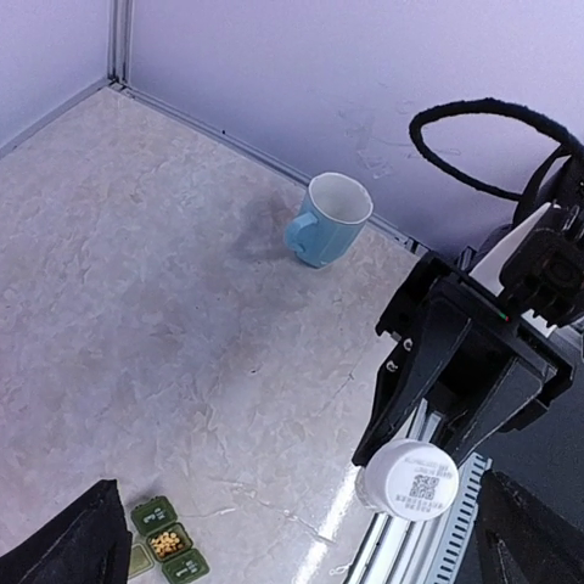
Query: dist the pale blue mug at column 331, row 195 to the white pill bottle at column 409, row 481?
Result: approximately 44.5 cm
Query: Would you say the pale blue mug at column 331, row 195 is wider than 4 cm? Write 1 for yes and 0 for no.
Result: 1
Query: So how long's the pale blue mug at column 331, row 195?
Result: approximately 12.4 cm
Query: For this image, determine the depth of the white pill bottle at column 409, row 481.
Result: approximately 12.7 cm
